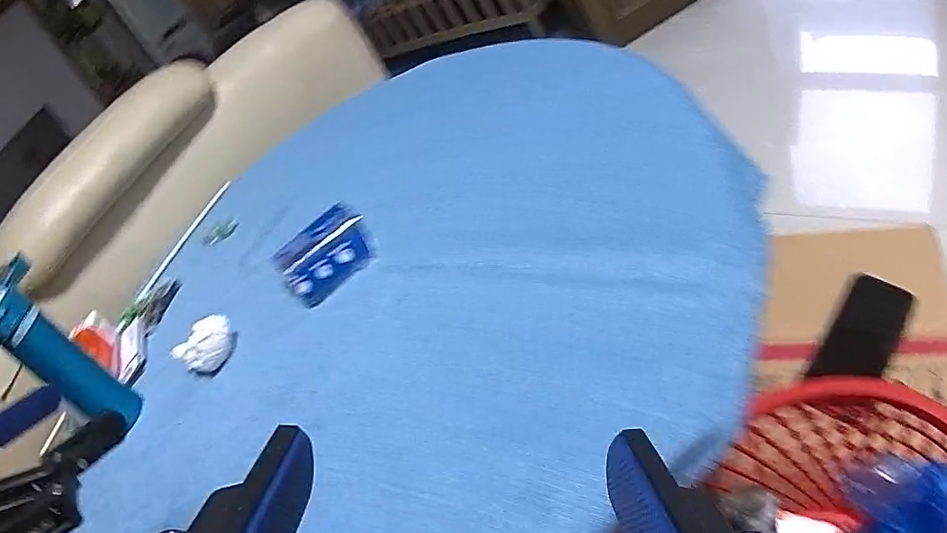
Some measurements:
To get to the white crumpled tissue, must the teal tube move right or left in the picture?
Right
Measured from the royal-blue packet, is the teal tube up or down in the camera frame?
Down
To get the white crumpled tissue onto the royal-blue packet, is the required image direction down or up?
Up
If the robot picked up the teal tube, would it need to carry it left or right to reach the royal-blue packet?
Right
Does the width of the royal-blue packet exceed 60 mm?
Yes
